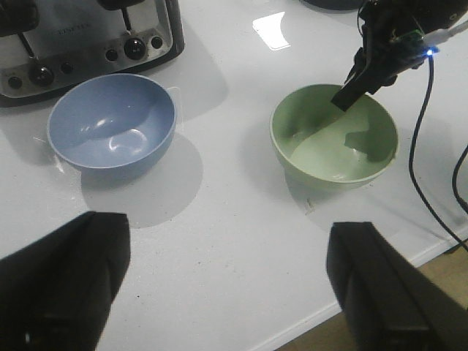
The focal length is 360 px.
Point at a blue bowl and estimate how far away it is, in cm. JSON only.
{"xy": [112, 123], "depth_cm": 43.8}
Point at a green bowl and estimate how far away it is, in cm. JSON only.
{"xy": [329, 148], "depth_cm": 43.0}
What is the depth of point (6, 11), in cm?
36.0
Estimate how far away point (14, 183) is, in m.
0.399
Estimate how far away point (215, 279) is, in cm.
34.3
